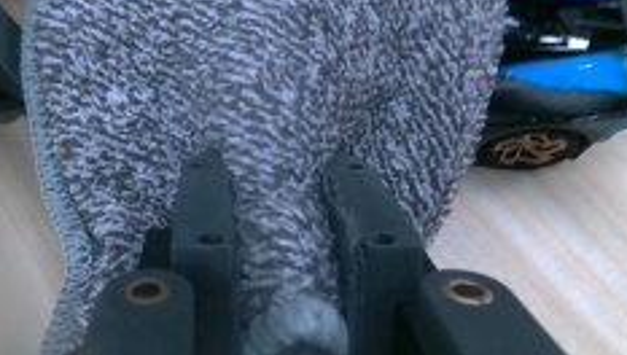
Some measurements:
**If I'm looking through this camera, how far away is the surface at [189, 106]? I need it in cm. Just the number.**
9.1

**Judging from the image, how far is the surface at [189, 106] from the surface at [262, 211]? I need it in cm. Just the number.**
2.1

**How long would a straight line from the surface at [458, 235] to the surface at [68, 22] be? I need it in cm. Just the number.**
10.8

